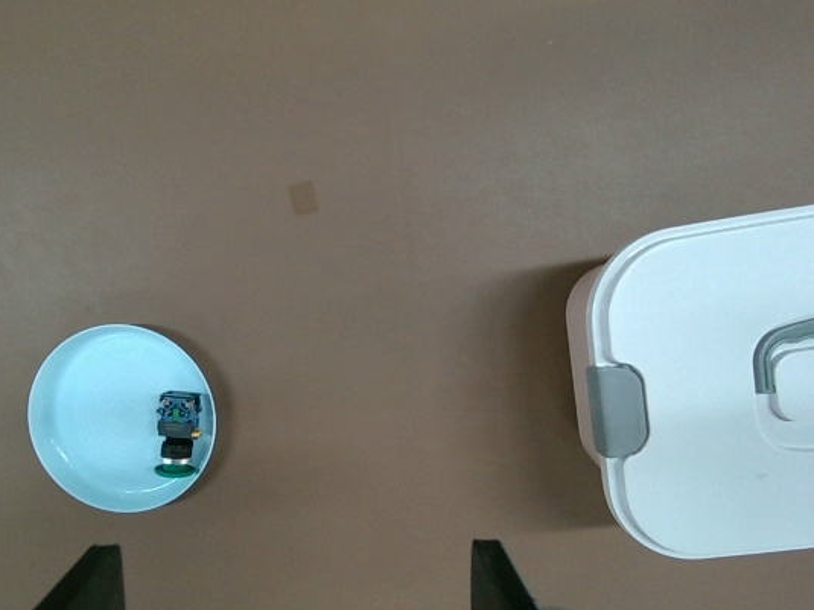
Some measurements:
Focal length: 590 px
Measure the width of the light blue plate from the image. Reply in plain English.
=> Maybe 7.3 inches.
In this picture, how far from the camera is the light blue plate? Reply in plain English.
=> Close to 22.9 inches.
